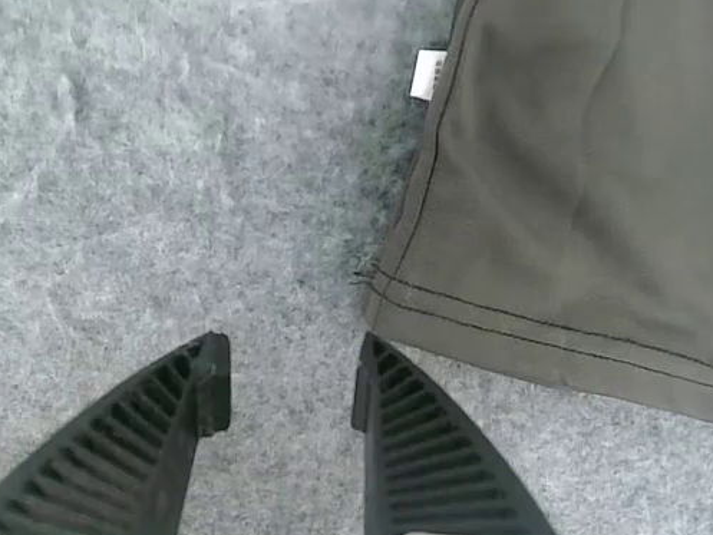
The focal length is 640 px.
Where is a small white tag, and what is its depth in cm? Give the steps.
Position in the image: (429, 60)
Edge pixels: (421, 97), (433, 50)
Size in pixels = sqrt((433 - 421)^2 + (97 - 50)^2) = 49 px
True size: about 1.4 cm
Distance = focal length * true size / size in pixels = 640 * 1.4 / 49 = 18.3 cm
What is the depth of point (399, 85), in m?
0.205
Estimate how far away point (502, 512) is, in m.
0.087
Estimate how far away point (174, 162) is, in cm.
20.2
